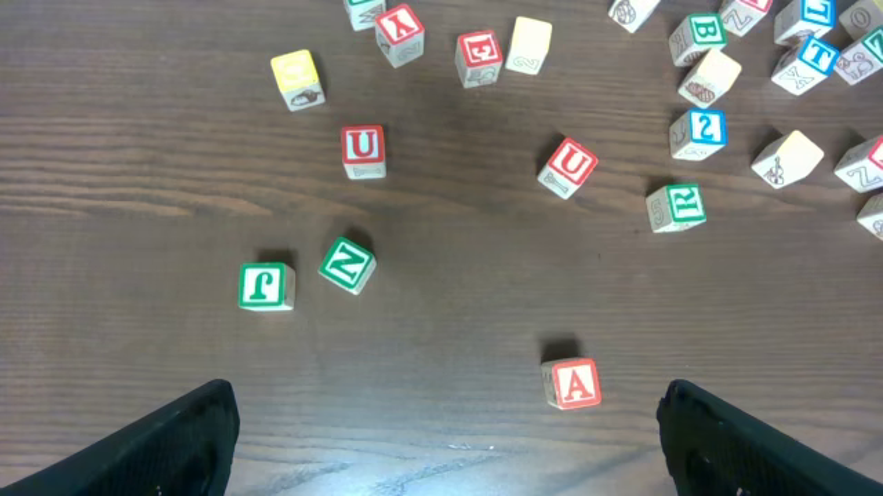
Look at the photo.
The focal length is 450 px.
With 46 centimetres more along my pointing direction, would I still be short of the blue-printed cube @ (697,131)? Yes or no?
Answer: no
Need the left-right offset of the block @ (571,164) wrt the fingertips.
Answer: 9.6 centimetres to the right
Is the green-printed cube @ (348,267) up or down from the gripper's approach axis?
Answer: down
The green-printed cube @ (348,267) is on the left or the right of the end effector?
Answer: left
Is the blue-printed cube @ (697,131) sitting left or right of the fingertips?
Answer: right
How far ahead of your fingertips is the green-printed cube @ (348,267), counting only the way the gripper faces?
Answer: approx. 20.2 centimetres
